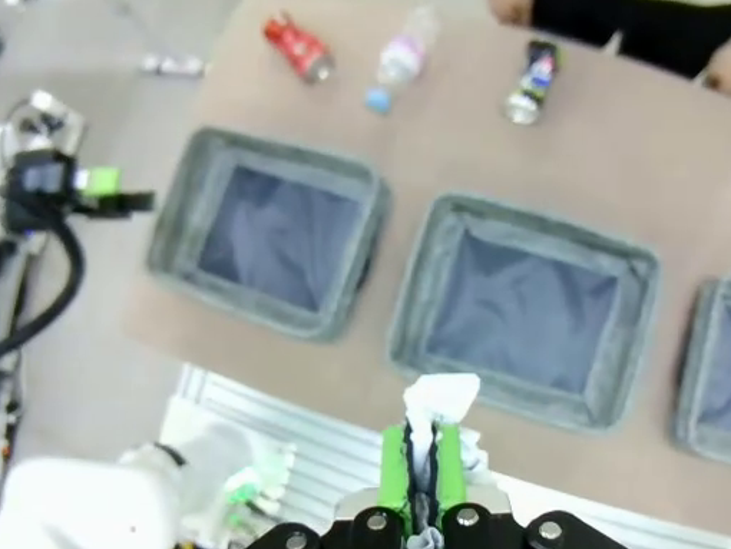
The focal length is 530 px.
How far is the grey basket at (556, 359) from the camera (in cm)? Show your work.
True size: about 23.7 cm
Opposite edges: (496, 404), (554, 218)
Apparent size = sqrt((554 - 496)^2 + (404 - 218)^2) = 195 px
Depth = focal length * true size / apparent size = 530 * 23.7 / 195 = 64.4 cm
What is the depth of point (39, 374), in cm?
177.4
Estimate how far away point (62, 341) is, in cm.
175.8
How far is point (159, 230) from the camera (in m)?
0.65
